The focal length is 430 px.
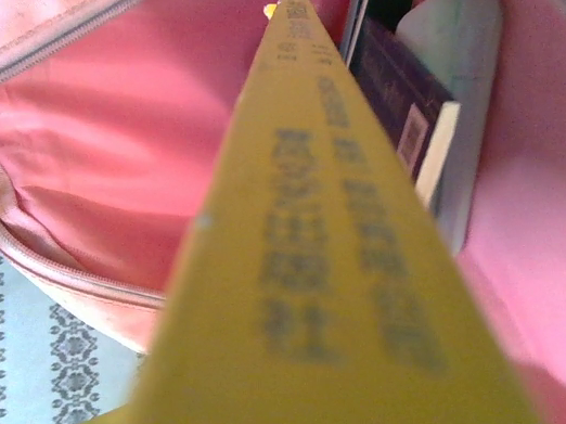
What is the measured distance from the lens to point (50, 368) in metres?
0.68

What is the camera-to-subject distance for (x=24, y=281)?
2.242 feet

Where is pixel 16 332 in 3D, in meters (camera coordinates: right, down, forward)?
(-0.425, 0.192, 0.668)

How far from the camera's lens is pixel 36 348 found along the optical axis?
67.5cm

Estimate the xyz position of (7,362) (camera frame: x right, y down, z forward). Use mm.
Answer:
(-434, 237, 658)

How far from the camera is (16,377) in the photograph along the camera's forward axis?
66.0 centimetres

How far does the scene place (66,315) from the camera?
69.8 centimetres

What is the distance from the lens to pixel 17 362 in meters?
0.66

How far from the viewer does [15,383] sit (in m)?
0.66

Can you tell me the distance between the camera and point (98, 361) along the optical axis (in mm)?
704

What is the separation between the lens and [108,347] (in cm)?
71.6
